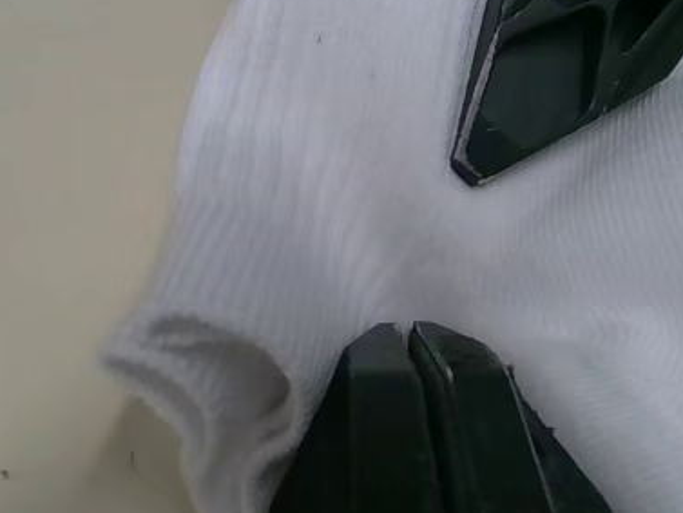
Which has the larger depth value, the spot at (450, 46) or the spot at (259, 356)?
The spot at (450, 46).
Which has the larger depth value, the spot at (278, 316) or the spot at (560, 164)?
The spot at (560, 164).
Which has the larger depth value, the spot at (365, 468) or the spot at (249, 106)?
The spot at (249, 106).
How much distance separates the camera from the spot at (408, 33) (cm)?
10.7 centimeters.
